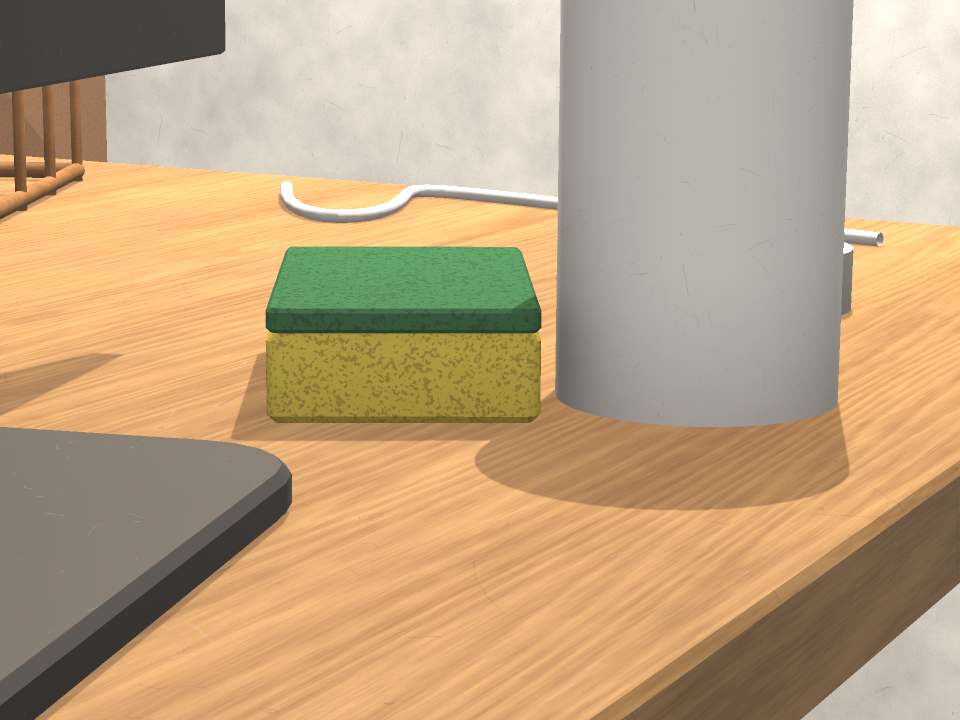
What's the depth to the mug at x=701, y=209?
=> 532 mm
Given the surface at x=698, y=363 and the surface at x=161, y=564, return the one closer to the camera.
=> the surface at x=161, y=564
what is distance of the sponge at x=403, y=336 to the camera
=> 539 mm
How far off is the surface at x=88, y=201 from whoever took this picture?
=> 940 mm
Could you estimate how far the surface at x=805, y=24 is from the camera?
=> 529 mm
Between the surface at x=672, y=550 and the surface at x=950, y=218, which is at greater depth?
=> the surface at x=950, y=218
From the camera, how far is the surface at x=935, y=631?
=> 1258 mm
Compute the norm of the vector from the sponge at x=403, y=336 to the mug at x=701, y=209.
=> 76 mm
